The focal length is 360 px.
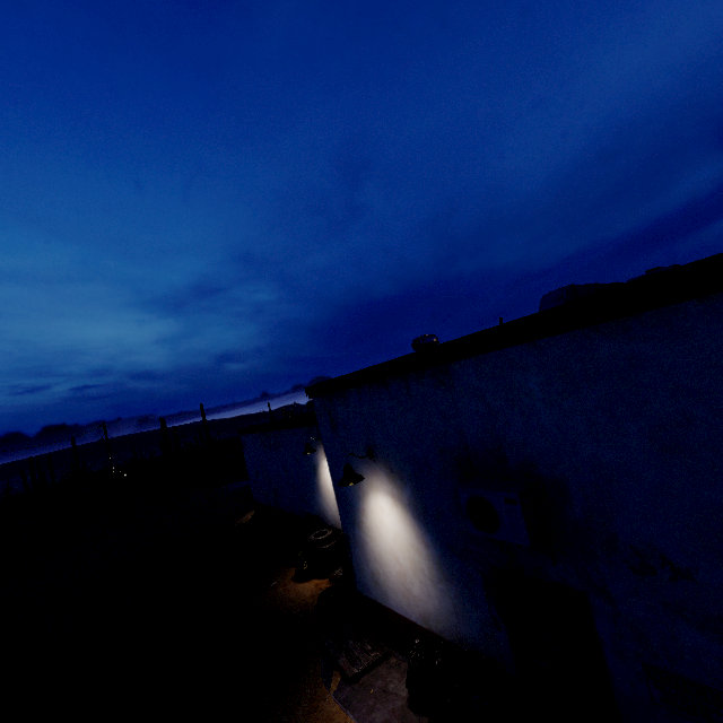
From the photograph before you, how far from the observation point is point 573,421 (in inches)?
139

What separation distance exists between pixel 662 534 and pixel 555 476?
92cm

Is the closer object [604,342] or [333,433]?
[604,342]

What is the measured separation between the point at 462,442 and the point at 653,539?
6.61 feet

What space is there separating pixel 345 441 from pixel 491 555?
3192mm

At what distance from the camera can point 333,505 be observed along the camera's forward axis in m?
11.0

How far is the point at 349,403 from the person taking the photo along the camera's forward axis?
659 cm

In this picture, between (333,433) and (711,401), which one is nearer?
(711,401)

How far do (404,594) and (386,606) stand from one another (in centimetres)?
76

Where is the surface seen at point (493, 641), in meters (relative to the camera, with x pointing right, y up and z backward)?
(1.72, -3.66, -4.73)

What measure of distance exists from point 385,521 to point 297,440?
21.7 feet

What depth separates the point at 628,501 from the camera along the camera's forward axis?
3248mm

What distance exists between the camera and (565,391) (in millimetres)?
3545

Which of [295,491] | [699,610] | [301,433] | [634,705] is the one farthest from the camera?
[295,491]

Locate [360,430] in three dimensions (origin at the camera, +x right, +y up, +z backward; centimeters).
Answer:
(-1, -123, -643)

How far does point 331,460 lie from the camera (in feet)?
24.3

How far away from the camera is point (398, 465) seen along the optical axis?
575cm

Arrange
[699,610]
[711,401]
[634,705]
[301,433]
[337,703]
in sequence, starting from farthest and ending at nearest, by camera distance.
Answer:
[301,433], [337,703], [634,705], [699,610], [711,401]

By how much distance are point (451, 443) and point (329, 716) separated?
4.74m

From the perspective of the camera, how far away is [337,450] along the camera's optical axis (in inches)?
283

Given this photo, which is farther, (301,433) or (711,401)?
(301,433)

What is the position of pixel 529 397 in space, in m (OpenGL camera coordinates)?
(1.79, -0.38, -3.85)

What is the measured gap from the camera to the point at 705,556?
9.44 ft
